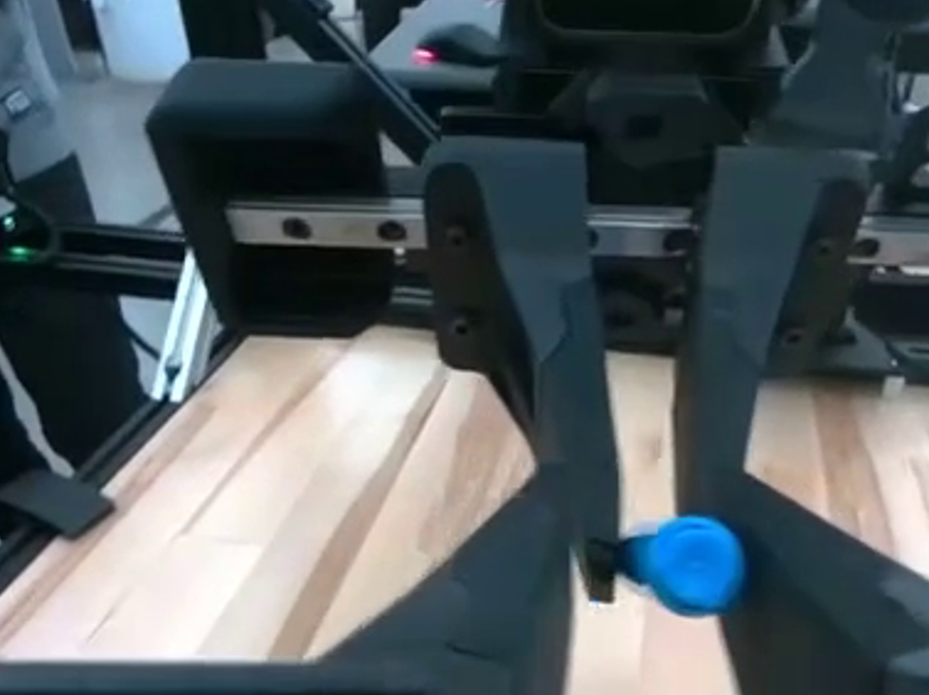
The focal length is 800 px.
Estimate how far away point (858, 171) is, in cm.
14.2
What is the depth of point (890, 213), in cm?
17.1
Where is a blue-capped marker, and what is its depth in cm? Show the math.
Pixel: (683, 560)
Edges: (682, 518), (682, 614)
Size in the image = 614 - 518 = 96 px
True size ≈ 1.0 cm
Distance = focal length * true size / size in the image = 800 * 1.0 / 96 = 8.3 cm
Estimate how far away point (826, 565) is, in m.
0.074
